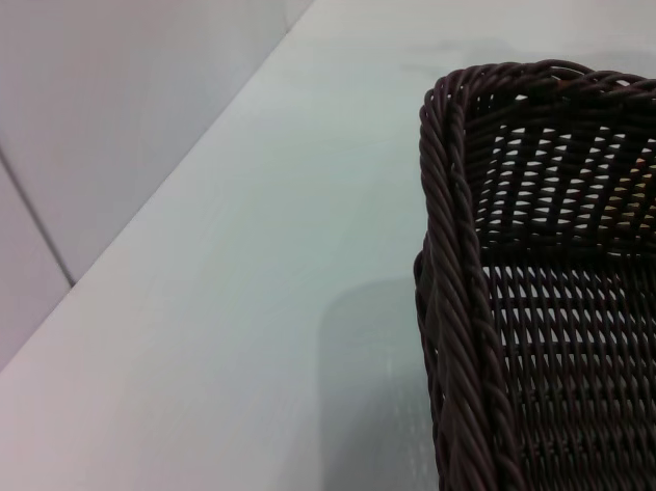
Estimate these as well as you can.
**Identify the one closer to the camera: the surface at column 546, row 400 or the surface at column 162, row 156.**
The surface at column 546, row 400

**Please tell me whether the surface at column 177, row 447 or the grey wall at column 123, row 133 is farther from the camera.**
The grey wall at column 123, row 133

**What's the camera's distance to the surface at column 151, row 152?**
49.2cm

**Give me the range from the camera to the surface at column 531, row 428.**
30.8cm

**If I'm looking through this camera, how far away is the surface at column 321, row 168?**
50.8cm

